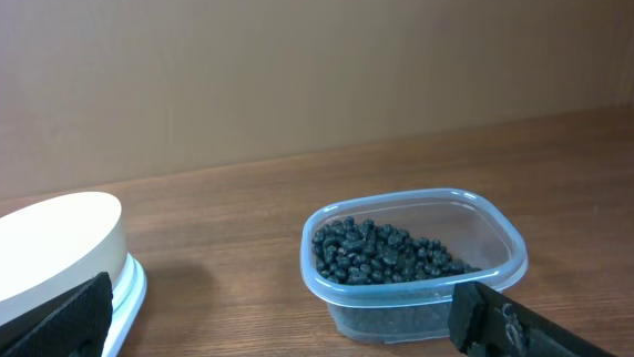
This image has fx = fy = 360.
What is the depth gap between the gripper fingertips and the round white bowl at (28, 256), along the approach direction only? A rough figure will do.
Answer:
227 mm more.
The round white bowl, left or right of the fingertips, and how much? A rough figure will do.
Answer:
274 mm left, approximately.
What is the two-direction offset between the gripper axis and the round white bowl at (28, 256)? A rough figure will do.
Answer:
You'd move 274 mm left and 172 mm down.
